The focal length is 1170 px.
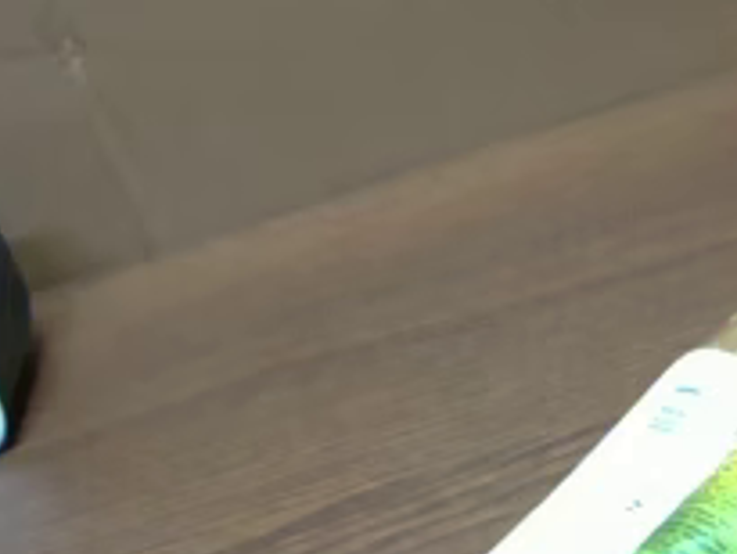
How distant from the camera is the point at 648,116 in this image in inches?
23.64

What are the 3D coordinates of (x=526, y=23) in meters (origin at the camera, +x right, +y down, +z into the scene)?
(0.085, -0.135, 0.606)

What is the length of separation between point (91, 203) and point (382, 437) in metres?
0.285

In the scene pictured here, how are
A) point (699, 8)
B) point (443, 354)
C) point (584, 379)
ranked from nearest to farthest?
1. point (584, 379)
2. point (443, 354)
3. point (699, 8)

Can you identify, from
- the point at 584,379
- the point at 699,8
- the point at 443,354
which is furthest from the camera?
the point at 699,8

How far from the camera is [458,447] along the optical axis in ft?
1.394

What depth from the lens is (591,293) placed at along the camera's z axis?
479mm

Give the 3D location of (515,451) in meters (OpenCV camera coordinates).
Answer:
(0.053, 0.060, 0.412)

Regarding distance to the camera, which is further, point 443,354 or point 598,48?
point 598,48

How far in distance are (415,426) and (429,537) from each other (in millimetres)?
62

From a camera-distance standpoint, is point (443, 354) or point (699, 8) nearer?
point (443, 354)

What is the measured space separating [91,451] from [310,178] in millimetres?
207

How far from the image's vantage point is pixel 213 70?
0.621 metres

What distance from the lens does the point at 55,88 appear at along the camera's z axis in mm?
627

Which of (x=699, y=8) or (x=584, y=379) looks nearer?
(x=584, y=379)

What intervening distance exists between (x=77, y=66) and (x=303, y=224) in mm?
145

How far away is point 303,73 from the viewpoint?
622 mm

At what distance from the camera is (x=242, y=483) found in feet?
1.487

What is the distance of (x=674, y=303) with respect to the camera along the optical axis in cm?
45.0

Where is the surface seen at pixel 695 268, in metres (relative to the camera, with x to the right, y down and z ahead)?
(0.134, -0.004, 0.467)

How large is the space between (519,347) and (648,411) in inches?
5.15

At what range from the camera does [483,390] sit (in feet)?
1.473

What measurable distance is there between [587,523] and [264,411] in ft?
0.657
